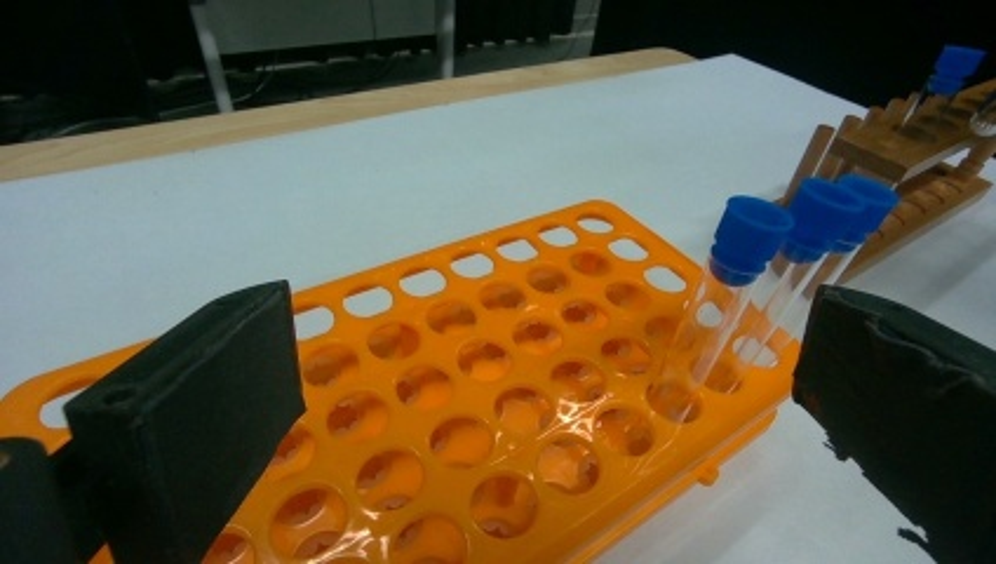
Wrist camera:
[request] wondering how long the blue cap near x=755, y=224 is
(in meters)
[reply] 0.02
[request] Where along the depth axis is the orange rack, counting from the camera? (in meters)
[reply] 0.15
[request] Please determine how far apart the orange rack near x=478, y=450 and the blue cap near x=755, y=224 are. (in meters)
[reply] 0.10
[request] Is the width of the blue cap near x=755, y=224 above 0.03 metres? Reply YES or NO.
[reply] NO
